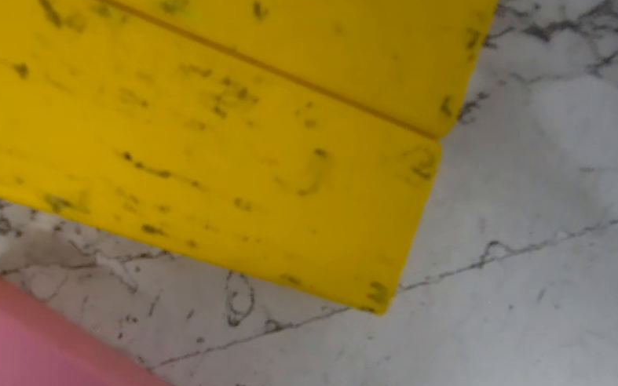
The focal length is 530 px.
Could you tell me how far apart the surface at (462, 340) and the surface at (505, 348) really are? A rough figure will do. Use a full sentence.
The distance from the surface at (462, 340) to the surface at (505, 348) is 1 cm.
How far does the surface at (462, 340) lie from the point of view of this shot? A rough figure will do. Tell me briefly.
The depth of the surface at (462, 340) is 12 cm.
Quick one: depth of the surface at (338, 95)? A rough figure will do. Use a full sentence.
In this image, the depth of the surface at (338, 95) is roughly 9 cm.
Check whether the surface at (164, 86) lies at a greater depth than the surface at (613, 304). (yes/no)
No
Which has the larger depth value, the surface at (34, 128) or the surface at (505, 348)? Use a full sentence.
Of the two, the surface at (34, 128) and the surface at (505, 348), the farther is the surface at (505, 348).
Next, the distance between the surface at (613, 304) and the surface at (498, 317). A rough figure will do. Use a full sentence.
The 3D distance between the surface at (613, 304) and the surface at (498, 317) comes to 3 cm.
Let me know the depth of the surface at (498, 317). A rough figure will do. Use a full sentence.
The camera is separated from the surface at (498, 317) by 12 cm.
